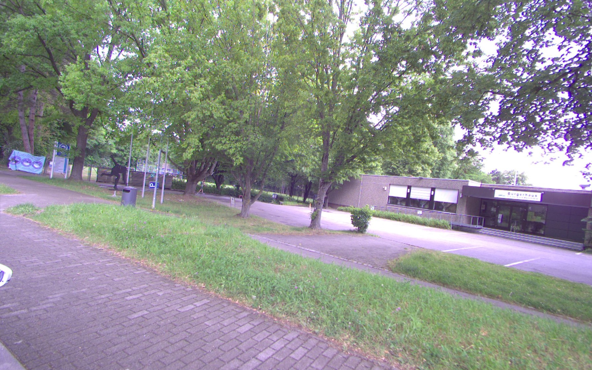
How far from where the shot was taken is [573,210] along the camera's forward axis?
23.5 meters

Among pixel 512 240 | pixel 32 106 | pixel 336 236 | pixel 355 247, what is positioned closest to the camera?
pixel 355 247

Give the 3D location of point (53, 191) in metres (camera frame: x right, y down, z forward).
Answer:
(-13.45, -0.11, 16.79)

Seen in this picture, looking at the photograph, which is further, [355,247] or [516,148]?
[355,247]

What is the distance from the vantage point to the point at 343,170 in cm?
1488

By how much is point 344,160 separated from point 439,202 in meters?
25.4

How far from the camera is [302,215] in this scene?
24.3 meters

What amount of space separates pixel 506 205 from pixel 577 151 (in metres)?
21.4

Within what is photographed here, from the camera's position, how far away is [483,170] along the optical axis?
72972 millimetres

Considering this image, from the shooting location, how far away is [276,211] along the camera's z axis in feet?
82.2

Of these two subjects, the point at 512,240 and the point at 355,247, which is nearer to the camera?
the point at 355,247

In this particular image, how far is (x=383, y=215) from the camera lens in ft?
102

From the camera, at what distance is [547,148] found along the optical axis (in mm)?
8982

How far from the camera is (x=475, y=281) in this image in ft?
29.3

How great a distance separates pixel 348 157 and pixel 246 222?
574cm

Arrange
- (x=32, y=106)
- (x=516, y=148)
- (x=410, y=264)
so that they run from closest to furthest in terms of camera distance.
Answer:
(x=516, y=148) < (x=410, y=264) < (x=32, y=106)

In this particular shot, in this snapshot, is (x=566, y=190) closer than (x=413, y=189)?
Yes

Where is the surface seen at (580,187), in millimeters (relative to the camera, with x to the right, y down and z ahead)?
(21825, -463, 23490)

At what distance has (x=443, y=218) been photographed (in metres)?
28.5

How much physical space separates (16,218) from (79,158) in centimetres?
1980

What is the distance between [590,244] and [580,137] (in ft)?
58.9

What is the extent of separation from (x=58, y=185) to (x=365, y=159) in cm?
2042

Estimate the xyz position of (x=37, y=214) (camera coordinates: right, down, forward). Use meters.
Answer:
(-6.45, 0.51, 7.55)
